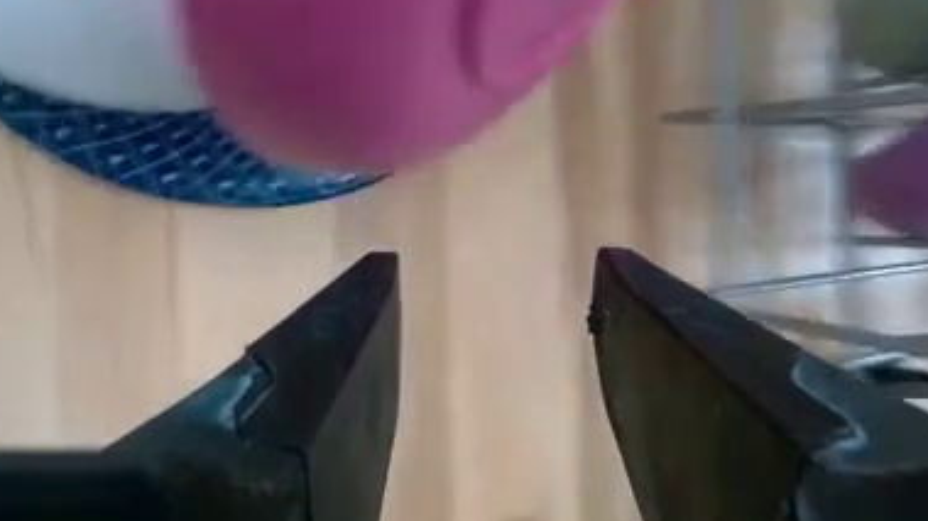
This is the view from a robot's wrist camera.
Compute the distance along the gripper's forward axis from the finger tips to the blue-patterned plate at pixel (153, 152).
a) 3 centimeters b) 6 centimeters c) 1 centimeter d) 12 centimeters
d

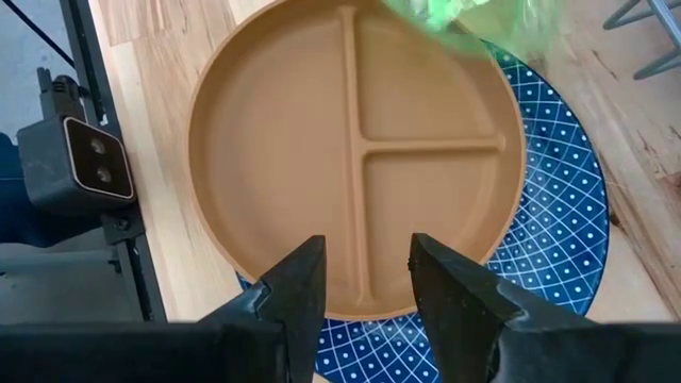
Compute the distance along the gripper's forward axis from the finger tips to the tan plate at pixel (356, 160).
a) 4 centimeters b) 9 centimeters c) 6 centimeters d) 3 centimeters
b

